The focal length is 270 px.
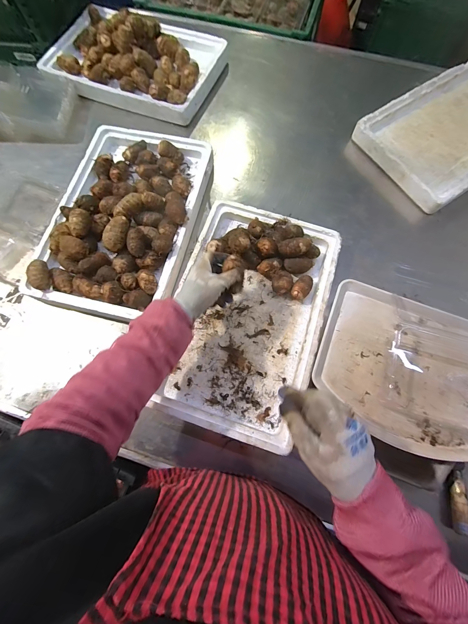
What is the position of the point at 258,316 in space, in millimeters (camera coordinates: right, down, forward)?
(51, 9, 571)

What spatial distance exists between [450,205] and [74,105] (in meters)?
1.06

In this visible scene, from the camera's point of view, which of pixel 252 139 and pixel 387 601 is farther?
pixel 252 139

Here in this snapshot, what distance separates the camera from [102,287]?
1.798 ft

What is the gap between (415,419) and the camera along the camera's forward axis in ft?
1.40

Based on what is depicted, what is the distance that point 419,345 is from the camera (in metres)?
0.46

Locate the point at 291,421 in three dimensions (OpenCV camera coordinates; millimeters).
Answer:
(66, 126, 313)

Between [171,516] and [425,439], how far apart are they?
393 mm

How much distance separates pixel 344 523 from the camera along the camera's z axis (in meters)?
0.28

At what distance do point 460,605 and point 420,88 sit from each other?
106.4 cm

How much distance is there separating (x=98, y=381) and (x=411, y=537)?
36.8 cm

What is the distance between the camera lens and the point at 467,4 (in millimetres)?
1390

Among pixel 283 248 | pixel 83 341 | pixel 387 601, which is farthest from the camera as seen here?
pixel 83 341

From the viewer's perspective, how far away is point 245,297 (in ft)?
1.92

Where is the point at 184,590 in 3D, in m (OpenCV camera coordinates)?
(-0.032, 0.182, 0.177)

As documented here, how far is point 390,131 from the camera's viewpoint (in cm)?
72.6

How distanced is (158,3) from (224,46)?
377 millimetres

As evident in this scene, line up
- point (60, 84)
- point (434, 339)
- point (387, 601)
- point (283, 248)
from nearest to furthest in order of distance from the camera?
point (387, 601), point (434, 339), point (283, 248), point (60, 84)

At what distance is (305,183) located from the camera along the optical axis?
0.70m

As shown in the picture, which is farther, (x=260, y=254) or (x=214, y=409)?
(x=260, y=254)

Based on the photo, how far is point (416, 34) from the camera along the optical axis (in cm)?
148.7

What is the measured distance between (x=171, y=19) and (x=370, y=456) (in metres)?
1.34

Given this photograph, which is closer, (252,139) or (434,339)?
(434,339)
